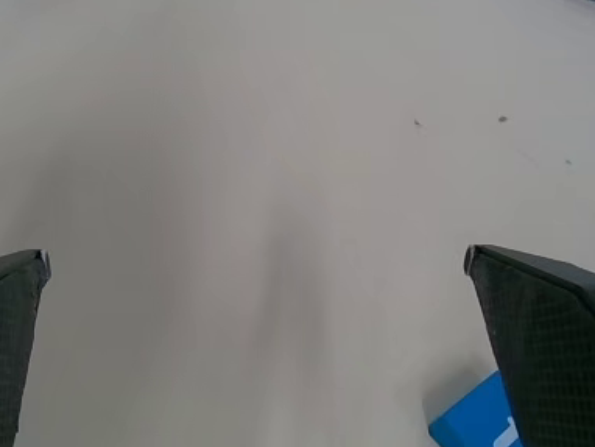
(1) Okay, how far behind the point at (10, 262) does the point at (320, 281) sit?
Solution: 0.111 m
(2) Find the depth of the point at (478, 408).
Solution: 0.176 m
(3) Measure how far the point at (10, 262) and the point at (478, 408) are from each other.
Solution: 0.136 m
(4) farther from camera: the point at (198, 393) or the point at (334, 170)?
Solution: the point at (334, 170)
